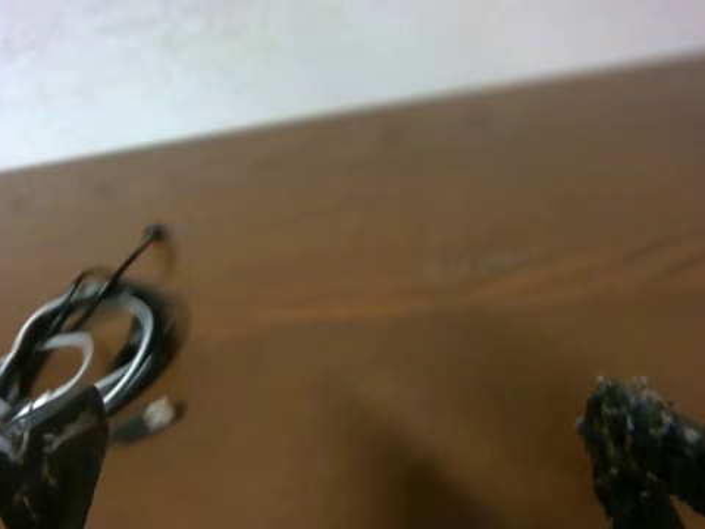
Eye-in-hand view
The offset in depth of the spot at pixel x=658, y=128 relative to the spot at pixel x=287, y=315 is 0.099 meters.
The spot at pixel x=31, y=448 and the spot at pixel x=658, y=128 are 0.495 meters apart.
The range from the camera to the spot at pixel x=31, y=448 is 0.070 meters.
The distance between the lens and the spot at pixel x=623, y=278 is 0.295 meters.
In the real scene, the spot at pixel x=673, y=378 and the spot at pixel x=0, y=112 are separated by 0.744 meters, point to point.
The estimated depth of the spot at pixel x=0, y=112 from the camera is 0.587 meters.
The spot at pixel x=692, y=44 is at a depth of 0.532 meters.
